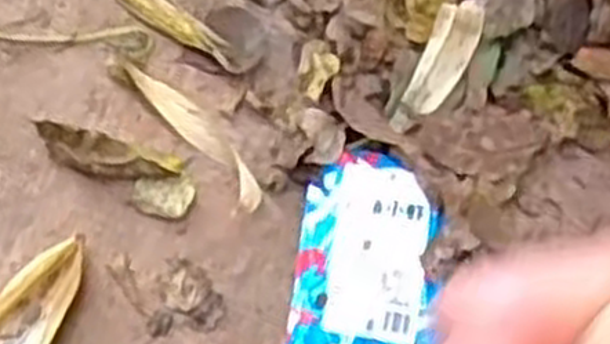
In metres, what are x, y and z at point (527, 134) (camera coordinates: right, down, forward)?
(0.208, -0.034, 1.040)

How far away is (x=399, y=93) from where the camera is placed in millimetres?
1064

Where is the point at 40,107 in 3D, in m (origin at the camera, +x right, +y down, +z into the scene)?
(-0.251, -0.062, 1.025)

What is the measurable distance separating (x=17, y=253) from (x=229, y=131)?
0.23m

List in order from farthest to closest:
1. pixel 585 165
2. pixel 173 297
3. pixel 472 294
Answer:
1. pixel 585 165
2. pixel 173 297
3. pixel 472 294

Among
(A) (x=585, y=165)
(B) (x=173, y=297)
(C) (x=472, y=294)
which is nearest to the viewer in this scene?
(C) (x=472, y=294)

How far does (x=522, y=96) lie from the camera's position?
3.454 feet

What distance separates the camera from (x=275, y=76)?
3.459 ft

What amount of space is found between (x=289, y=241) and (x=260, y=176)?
6.7 cm

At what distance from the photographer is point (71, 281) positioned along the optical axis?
95.4cm

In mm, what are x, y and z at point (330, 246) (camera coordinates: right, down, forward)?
(23, 68, 989)

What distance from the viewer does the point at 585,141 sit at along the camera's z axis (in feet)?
3.51

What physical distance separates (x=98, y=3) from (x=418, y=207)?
374mm

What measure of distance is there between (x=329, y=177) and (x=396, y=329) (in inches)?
6.05

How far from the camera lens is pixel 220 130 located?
1029mm

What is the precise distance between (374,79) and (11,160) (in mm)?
355

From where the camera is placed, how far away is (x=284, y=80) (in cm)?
105.1

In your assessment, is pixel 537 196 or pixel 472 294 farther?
pixel 537 196

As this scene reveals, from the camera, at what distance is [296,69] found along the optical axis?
41.50 inches

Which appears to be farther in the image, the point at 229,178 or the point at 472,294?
the point at 229,178

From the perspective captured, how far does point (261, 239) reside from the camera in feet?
3.31

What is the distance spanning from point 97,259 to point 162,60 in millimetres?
208
